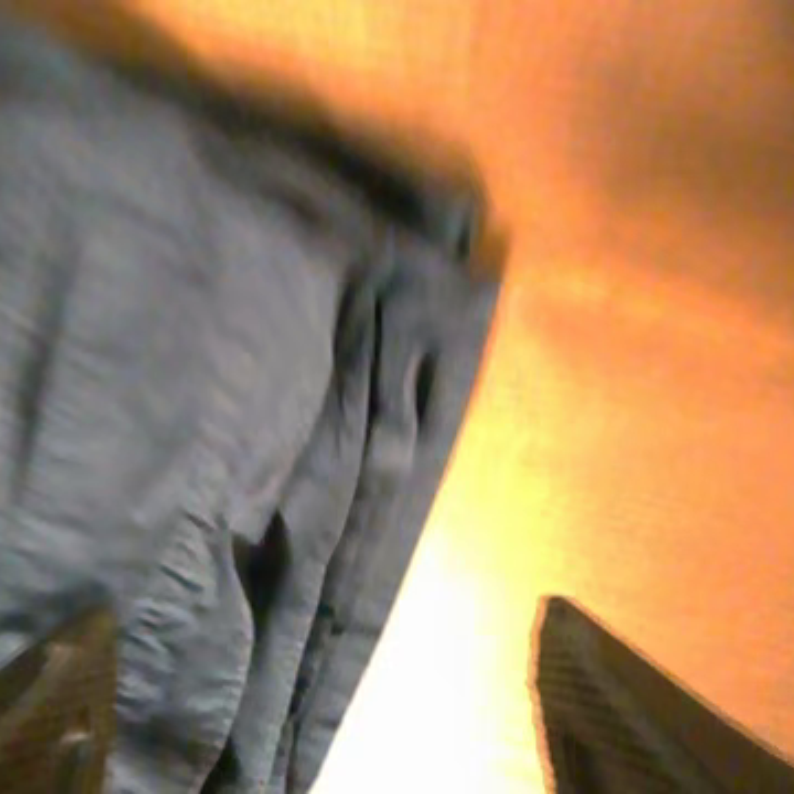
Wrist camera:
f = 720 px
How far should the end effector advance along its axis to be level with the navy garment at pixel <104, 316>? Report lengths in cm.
17.8 cm
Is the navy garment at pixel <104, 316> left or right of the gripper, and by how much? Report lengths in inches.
left by 3.2 in
